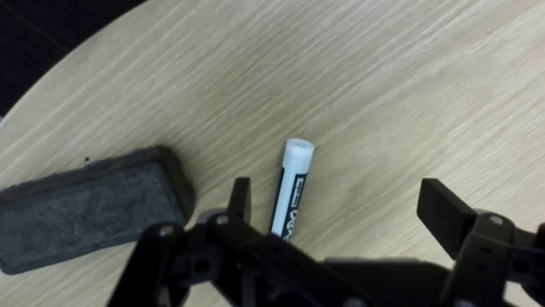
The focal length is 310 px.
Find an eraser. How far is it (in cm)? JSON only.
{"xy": [89, 213], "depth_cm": 18.6}
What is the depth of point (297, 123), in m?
0.206
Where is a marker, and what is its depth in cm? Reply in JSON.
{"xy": [294, 183], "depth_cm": 20.1}
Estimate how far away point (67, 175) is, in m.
0.195
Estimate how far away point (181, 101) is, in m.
0.195
